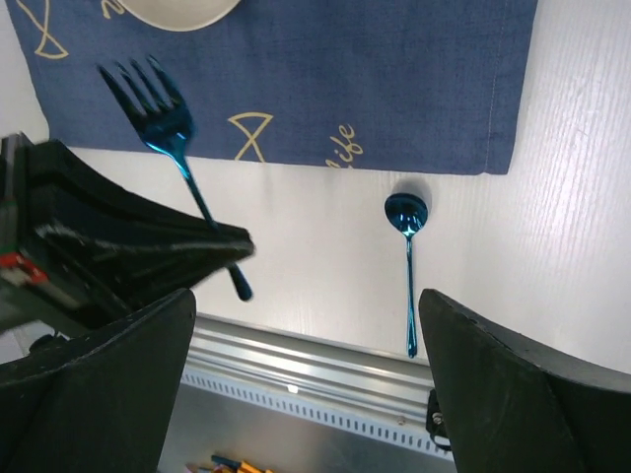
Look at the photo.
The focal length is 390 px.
Prompt: Which of the two, the seemingly blue cloth at pixel (x=369, y=84) or the plate at pixel (x=174, y=15), is closer to the gripper's fingertips right now?
a: the plate b: the seemingly blue cloth
Response: b: the seemingly blue cloth

Prompt: what side of the gripper is the blue utensil at pixel (x=406, y=209) on, horizontally speaking, in this image?
a: left b: right
Response: b: right

Prompt: As the frame is displayed, does the blue utensil at pixel (x=406, y=209) sit down or up from the plate at pixel (x=174, y=15)?
a: up b: down
Response: b: down

